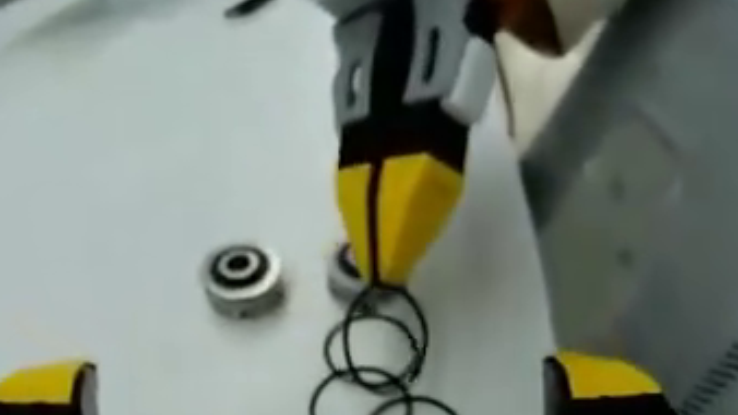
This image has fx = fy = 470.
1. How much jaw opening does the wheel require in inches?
1.6
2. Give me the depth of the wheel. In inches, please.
8.7
